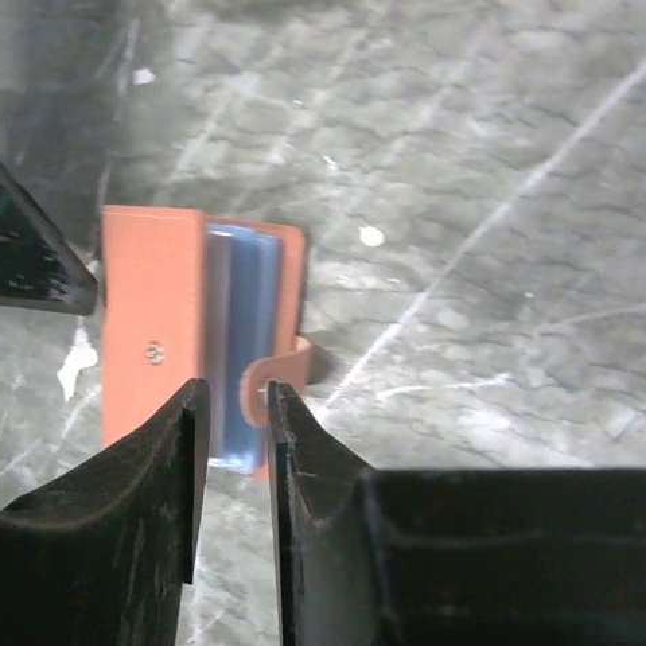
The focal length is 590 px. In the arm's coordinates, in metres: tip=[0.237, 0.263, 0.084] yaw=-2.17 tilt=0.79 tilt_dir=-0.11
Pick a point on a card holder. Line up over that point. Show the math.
Card holder: at (172, 248)
Spot straight below the gripper: (338, 333)
Gap right in the picture ≈ -0.048 m
Gap up in the picture ≈ 0.033 m
Picture right, in the arm's axes = (cos(yaw), sin(yaw)) = (cos(-2.17), sin(-2.17)) = (-0.564, -0.826)
Picture up, in the arm's axes = (-sin(yaw), cos(yaw)) = (0.826, -0.564)
Move = gap right * picture right + gap up * picture up = -0.048 * (-0.564, -0.826) + 0.033 * (0.826, -0.564) = (0.054, 0.021) m
Goal = tip + move = (0.237, 0.263) + (0.054, 0.021) = (0.291, 0.284) m
Length of the move = sqrt(0.054^2 + 0.021^2) = 0.058 m
Lined up before the move (within 0.02 m)? 0.058 >= 0.02, so no
